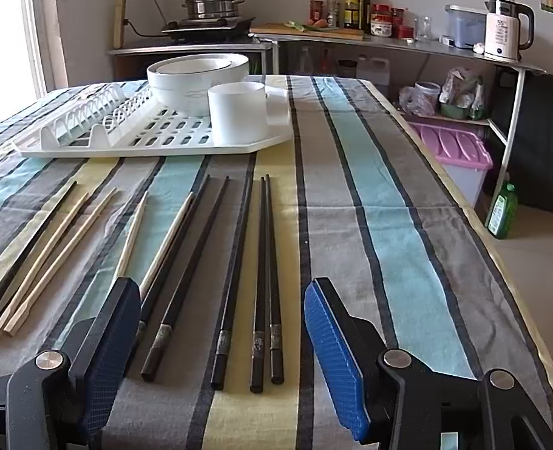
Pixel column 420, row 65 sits 62.6 inches from the camera.
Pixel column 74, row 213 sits 12.2 inches from the camera.
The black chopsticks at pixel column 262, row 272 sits 10.3 inches from the camera.
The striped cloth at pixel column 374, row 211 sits 12.9 inches from the camera.
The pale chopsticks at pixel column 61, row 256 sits 10.1 inches from the camera.
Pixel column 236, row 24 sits 52.3 inches from the camera.
